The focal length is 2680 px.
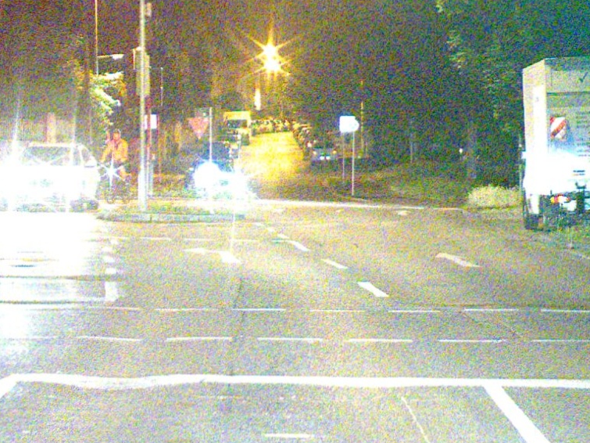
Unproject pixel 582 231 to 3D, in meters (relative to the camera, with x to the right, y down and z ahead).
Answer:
(4.69, 0.15, 43.66)

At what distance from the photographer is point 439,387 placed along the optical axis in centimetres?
1690

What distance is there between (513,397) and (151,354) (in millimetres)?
3979

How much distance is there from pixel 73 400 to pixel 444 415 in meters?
2.27

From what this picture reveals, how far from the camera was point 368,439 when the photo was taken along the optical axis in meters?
14.1

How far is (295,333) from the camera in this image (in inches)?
855

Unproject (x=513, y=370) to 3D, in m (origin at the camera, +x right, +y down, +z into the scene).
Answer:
(1.49, 1.01, 18.25)

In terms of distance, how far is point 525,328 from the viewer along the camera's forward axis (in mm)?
22775

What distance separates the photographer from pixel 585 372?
59.6 feet

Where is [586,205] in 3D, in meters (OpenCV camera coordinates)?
(5.01, -0.27, 46.04)

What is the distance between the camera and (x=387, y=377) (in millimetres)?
17660

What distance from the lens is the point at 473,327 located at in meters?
22.9

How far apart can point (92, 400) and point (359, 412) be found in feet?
5.48

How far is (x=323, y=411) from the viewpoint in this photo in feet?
50.2

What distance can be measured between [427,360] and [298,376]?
5.95ft

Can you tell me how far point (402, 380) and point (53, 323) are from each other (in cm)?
617

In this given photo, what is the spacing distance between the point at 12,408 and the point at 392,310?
1030 centimetres

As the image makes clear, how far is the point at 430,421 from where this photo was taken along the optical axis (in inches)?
578
